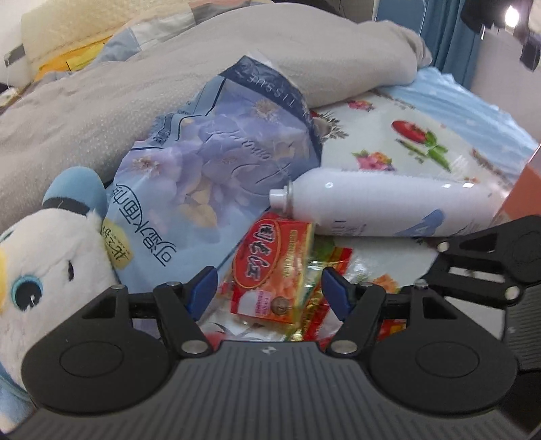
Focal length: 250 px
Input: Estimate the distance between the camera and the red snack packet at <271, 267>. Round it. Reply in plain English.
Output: Along the camera's viewing axis, the red snack packet at <271, 267> is 17 centimetres out.
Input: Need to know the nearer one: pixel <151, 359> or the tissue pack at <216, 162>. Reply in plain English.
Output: Between pixel <151, 359> and the tissue pack at <216, 162>, the one that comes first in depth is pixel <151, 359>.
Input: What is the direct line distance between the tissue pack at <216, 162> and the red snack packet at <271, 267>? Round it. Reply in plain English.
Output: The distance from the tissue pack at <216, 162> to the red snack packet at <271, 267> is 9 centimetres.
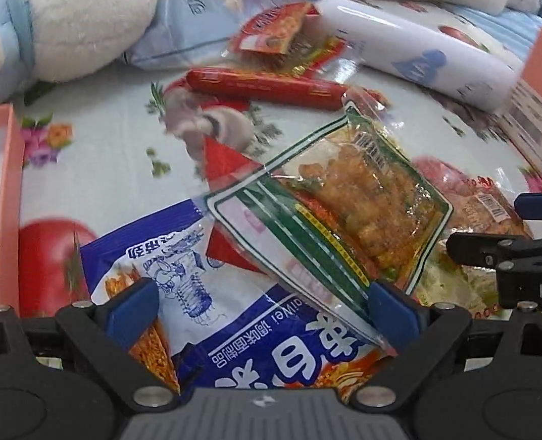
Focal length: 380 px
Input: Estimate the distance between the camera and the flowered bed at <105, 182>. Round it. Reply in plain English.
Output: Along the camera's viewing axis, the flowered bed at <105, 182> is 21 centimetres out.
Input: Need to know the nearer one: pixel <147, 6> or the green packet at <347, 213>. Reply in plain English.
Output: Between pixel <147, 6> and the green packet at <347, 213>, the one that comes first in depth is the green packet at <347, 213>.
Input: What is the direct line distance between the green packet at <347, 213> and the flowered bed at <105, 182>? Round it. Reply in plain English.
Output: The distance from the green packet at <347, 213> to the flowered bed at <105, 182> is 14 centimetres.
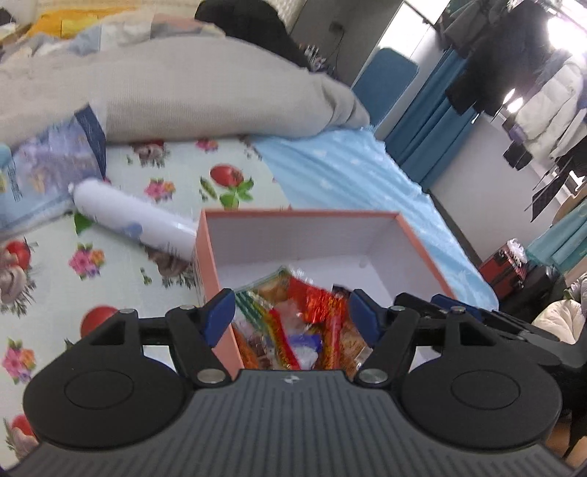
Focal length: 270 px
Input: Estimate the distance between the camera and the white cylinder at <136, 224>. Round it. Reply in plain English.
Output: Along the camera's viewing axis, the white cylinder at <136, 224> is 32 centimetres out.
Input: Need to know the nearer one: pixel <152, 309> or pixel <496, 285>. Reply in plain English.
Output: Between pixel <152, 309> and pixel <496, 285>, the one that comes first in depth is pixel <152, 309>.
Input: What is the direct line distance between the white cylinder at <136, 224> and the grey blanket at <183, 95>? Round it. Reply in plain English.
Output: The distance from the white cylinder at <136, 224> to the grey blanket at <183, 95> is 34 centimetres.
